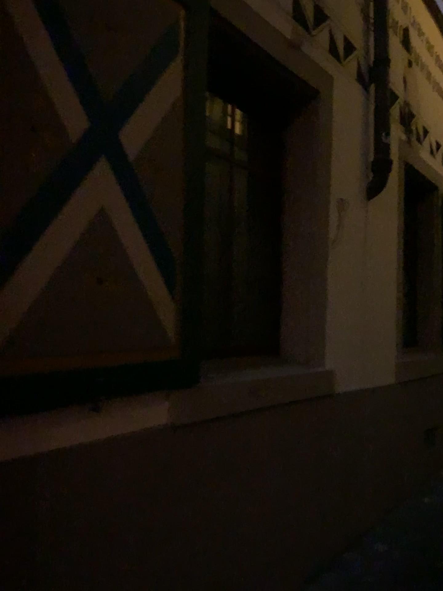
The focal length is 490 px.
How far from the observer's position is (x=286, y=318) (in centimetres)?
271

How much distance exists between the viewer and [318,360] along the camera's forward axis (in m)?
2.69

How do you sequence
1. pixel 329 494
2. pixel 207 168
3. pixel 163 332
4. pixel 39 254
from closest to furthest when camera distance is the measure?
pixel 39 254
pixel 163 332
pixel 207 168
pixel 329 494

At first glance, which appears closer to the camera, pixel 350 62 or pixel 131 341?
pixel 131 341

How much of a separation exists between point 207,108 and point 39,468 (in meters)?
2.04

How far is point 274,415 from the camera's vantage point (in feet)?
7.55

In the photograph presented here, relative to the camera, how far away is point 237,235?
256 centimetres

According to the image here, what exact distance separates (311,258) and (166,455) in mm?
1415

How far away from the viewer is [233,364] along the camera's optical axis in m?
2.30

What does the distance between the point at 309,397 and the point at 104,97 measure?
5.77ft

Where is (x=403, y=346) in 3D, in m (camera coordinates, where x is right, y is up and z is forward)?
(1.64, -0.51, 4.41)

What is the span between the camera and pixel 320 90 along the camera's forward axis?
9.01 feet

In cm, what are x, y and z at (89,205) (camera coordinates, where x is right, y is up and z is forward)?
(-39, 25, 147)

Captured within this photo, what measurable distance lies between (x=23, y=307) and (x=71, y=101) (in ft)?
1.99

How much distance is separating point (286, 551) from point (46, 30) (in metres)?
2.34

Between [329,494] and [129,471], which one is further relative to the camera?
[329,494]

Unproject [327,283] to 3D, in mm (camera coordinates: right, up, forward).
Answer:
(613, 29, 2816)

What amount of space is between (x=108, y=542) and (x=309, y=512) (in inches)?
52.9

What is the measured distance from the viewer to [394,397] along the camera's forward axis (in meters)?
3.56

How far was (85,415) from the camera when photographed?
4.87 ft

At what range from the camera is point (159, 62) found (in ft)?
5.59

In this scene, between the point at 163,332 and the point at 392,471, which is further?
the point at 392,471

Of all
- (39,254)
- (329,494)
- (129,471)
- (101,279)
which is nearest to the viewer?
(39,254)
